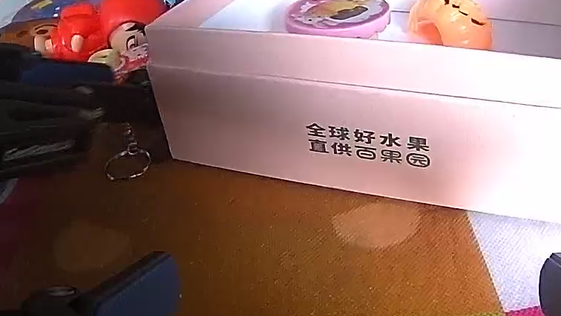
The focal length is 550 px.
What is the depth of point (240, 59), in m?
0.209
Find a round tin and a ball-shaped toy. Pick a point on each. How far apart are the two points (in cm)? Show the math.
Round tin: at (336, 15), depth: about 27.6 cm
Ball-shaped toy: at (451, 21), depth: about 31.8 cm
Gap in the image plane: about 6.6 cm
Depth gap = 31.8 - 27.6 = 4.2 cm
Straight-line distance = sqrt(gap in the image plane^2 + depth gap^2) = sqrt(6.6^2 + 4.2^2) = 7.8 cm
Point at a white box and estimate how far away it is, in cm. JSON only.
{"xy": [395, 99], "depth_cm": 19.5}
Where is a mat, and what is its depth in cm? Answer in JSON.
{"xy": [321, 262], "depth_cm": 19.7}
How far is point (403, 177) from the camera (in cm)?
21.2
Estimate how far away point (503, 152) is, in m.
0.192
